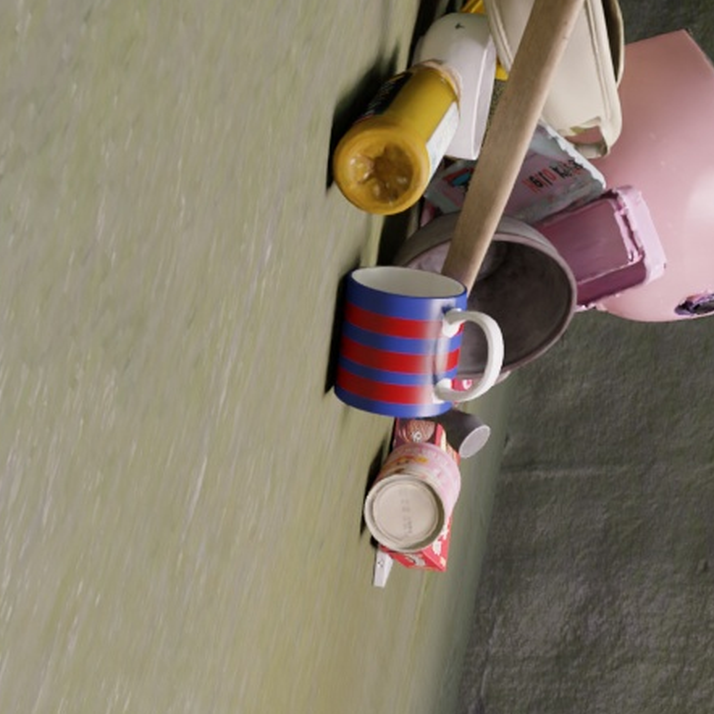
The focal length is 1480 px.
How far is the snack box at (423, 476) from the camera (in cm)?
131.5
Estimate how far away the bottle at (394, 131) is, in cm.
88.2
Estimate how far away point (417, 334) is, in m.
0.87
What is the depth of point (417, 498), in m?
1.15
